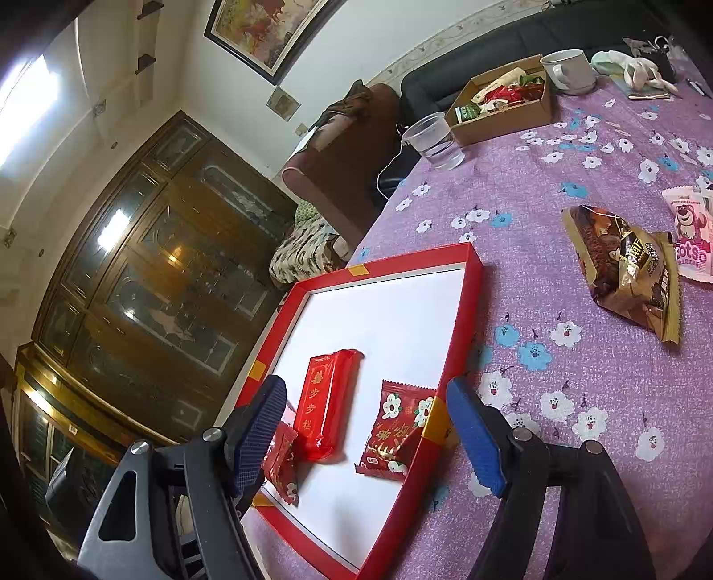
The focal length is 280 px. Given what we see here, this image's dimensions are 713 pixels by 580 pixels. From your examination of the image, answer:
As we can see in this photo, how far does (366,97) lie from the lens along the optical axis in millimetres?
1168

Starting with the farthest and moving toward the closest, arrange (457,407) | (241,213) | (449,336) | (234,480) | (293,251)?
(241,213) → (293,251) → (449,336) → (457,407) → (234,480)

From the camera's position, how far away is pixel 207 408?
2.669 m

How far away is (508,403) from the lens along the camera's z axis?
0.138 metres

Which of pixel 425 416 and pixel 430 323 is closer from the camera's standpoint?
pixel 425 416

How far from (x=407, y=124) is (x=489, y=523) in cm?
172.7

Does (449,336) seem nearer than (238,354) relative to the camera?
Yes

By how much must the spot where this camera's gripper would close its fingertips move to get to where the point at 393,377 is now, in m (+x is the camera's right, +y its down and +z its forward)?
(0.022, 0.017, 0.078)

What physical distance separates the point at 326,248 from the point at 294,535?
162.2cm

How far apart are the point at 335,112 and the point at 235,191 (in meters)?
2.088

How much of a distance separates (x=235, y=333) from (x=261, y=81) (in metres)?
2.628

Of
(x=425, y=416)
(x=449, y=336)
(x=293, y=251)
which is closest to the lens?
(x=425, y=416)

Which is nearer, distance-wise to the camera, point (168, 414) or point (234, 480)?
point (234, 480)

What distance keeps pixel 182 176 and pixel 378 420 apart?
339.0 cm

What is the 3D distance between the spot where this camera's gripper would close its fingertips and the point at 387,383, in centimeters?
6.8

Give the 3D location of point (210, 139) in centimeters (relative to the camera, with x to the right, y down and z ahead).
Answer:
(-185.5, -202.5, 247.1)

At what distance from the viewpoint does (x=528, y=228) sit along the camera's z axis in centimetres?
19.5

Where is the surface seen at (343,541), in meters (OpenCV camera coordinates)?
(-0.015, 0.168, 0.145)

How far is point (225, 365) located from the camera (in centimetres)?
281.0

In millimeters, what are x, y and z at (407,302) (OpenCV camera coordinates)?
(39, -4, 246)

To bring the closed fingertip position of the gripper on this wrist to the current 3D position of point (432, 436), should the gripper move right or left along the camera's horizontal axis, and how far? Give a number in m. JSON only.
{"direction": "right", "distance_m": 0.037}

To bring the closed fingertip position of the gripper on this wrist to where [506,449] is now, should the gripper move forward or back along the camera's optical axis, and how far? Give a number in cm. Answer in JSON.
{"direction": "back", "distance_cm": 6.5}

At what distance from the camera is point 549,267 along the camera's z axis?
0.536 ft

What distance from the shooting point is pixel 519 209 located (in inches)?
8.38

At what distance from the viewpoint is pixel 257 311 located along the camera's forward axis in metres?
3.034

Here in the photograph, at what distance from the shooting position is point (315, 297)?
0.375 metres

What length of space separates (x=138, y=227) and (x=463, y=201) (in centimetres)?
322.5
